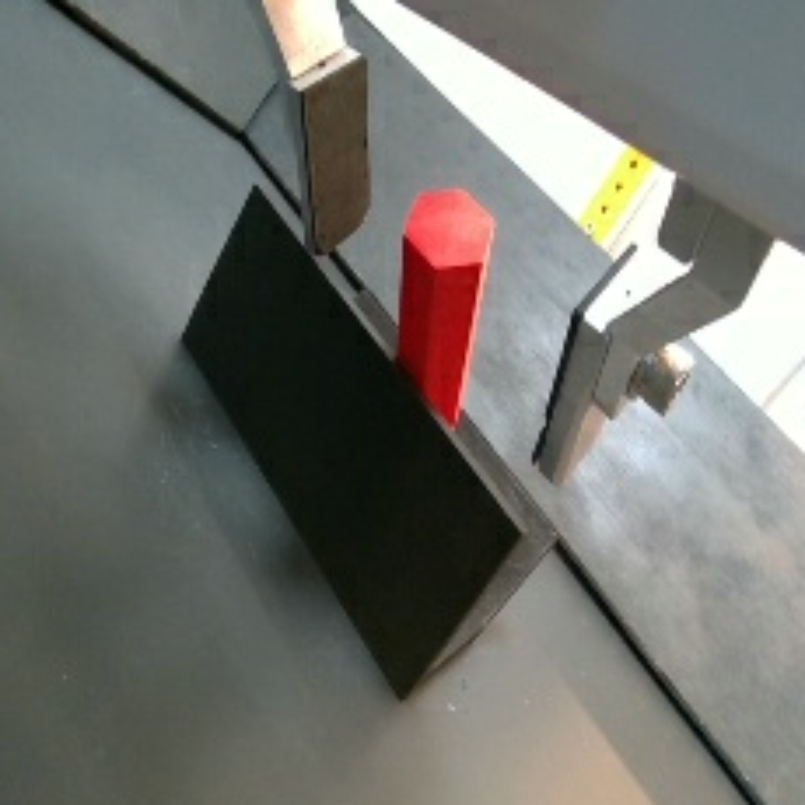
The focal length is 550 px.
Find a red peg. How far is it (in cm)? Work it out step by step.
Position in the image: (449, 236)
Opposite edges: (402, 299), (478, 310)
Size in the image = √((478 - 402)² + (310 - 299)²) = 77 px
True size ≈ 2.5 cm
Depth = focal length × true size / size in the image = 550 × 2.5 / 77 = 17.9 cm
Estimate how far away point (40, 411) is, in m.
0.12
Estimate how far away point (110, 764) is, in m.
0.09
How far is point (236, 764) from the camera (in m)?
0.10
